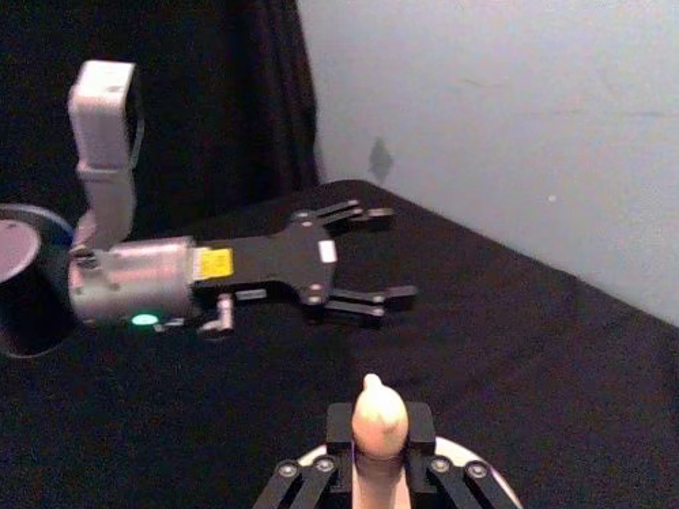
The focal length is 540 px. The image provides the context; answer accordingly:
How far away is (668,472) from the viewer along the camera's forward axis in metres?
0.33

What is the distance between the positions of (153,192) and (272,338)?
0.53 m

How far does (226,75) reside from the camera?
3.045ft

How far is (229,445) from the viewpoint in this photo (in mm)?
399

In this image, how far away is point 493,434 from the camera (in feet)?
1.24

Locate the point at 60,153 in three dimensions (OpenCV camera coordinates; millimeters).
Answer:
(-441, -161, 853)

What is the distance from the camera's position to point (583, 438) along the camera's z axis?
14.25 inches

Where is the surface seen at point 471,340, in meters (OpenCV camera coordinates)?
(0.117, 0.077, 0.474)

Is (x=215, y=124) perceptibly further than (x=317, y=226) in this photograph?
Yes

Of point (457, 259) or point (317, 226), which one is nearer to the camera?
point (317, 226)

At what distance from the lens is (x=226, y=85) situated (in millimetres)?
934

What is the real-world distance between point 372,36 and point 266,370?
49.5cm

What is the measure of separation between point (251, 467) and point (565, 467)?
0.694ft

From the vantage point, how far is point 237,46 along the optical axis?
0.92m

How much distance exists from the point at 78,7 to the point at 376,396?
862mm

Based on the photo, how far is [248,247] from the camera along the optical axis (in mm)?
376

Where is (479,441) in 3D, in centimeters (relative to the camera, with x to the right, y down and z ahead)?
(9.8, 13.1, 37.3)

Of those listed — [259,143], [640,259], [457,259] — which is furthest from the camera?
[259,143]

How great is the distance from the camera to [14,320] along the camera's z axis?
0.34 metres

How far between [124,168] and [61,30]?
0.66 m

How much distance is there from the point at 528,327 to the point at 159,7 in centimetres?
73.9

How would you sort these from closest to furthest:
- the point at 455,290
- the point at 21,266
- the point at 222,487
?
the point at 21,266 → the point at 222,487 → the point at 455,290

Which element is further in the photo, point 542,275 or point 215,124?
point 215,124
